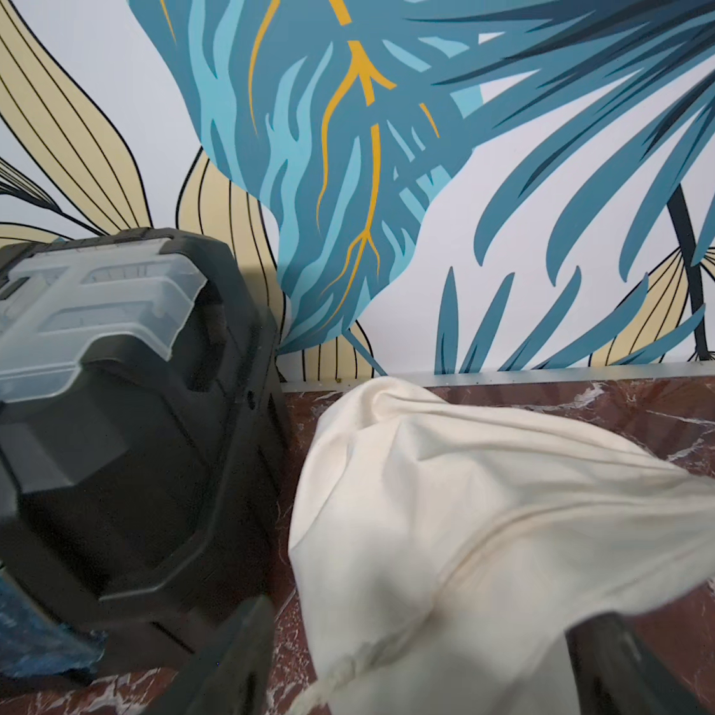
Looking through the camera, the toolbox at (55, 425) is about 15.3 cm away.
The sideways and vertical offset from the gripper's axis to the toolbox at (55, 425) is 13.2 cm left and 0.5 cm up.
